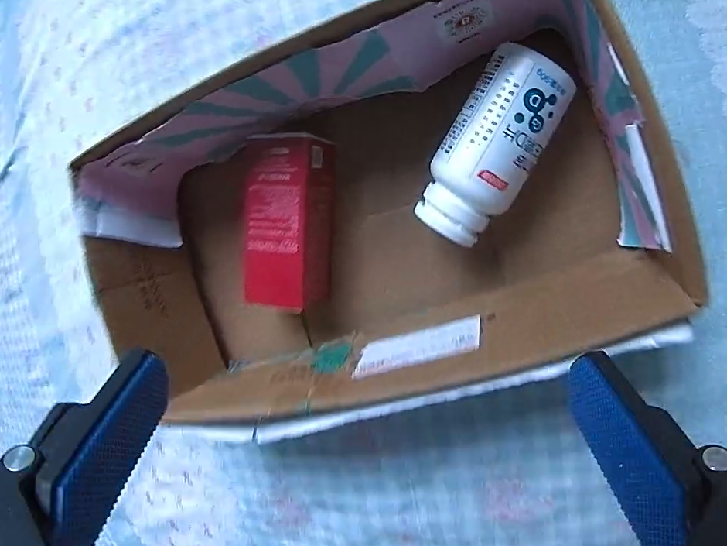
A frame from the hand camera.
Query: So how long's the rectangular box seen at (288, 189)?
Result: 10.4 centimetres
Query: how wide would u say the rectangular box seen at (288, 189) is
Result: 5.3 centimetres
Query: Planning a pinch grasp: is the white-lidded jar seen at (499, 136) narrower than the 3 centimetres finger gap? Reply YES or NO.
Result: NO
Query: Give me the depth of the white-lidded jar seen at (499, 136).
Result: 22.6 centimetres
